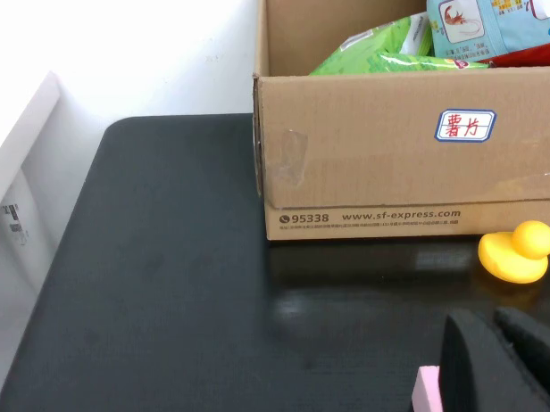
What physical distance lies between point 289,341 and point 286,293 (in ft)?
0.133

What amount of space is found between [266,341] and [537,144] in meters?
0.225

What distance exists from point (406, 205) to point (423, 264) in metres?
0.046

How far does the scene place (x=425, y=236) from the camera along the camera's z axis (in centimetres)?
42.4

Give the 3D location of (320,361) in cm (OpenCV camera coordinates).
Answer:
(2.8, 9.8, 34.0)

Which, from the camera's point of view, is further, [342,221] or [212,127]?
[212,127]

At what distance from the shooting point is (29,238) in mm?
589

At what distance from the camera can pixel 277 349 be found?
1.142 feet

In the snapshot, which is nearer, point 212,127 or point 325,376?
point 325,376

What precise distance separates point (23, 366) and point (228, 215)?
0.616 feet

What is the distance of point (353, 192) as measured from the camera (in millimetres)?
390

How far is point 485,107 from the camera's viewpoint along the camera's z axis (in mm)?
348

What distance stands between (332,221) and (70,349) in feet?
0.667

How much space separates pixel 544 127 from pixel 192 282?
0.264 m

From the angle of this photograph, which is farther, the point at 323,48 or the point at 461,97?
the point at 323,48

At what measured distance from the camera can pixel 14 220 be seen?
0.569 meters

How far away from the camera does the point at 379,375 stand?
1.086 ft

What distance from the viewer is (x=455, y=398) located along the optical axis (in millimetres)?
102

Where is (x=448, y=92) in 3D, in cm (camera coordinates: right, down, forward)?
(10.9, -7.1, 34.1)

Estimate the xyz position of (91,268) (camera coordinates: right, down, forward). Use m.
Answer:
(-0.139, 0.048, 0.411)

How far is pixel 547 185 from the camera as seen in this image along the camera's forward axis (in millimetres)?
393
